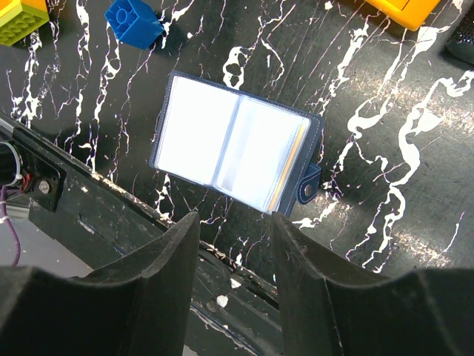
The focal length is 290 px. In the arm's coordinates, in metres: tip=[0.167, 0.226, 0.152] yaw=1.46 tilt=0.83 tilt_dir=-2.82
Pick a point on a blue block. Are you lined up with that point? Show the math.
Blue block: at (135, 25)
Going straight down, the gripper lands at: (295, 185)
Gap right in the image ≈ -0.147 m
Gap up in the image ≈ 0.150 m
Image right, in the arm's axes = (cos(yaw), sin(yaw)) = (cos(1.46), sin(1.46)) = (0.111, 0.994)
Image up, in the arm's axes = (-sin(yaw), cos(yaw)) = (-0.994, 0.111)
Move = gap right * image right + gap up * image up = -0.147 * (0.111, 0.994) + 0.150 * (-0.994, 0.111) = (-0.165, -0.129) m
Goal = tip + move = (0.167, 0.226) + (-0.165, -0.129) = (0.002, 0.097) m
Length of the move = sqrt((-0.165)^2 + (-0.129)^2) = 0.209 m
Lined up (within 0.02 m)? 0.209 >= 0.02, so no
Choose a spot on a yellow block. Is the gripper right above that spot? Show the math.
Yellow block: at (410, 14)
Going straight down, the gripper lands at: (295, 185)
Gap right in the image ≈ 0.082 m
Gap up in the image ≈ 0.123 m
Image right, in the arm's axes = (cos(yaw), sin(yaw)) = (cos(1.46), sin(1.46)) = (0.111, 0.994)
Image up, in the arm's axes = (-sin(yaw), cos(yaw)) = (-0.994, 0.111)
Move = gap right * image right + gap up * image up = 0.082 * (0.111, 0.994) + 0.123 * (-0.994, 0.111) = (-0.113, 0.095) m
Goal = tip + move = (0.167, 0.226) + (-0.113, 0.095) = (0.054, 0.321) m
Length of the move = sqrt((-0.113)^2 + 0.095^2) = 0.148 m
Lined up (within 0.02 m)? 0.148 >= 0.02, so no
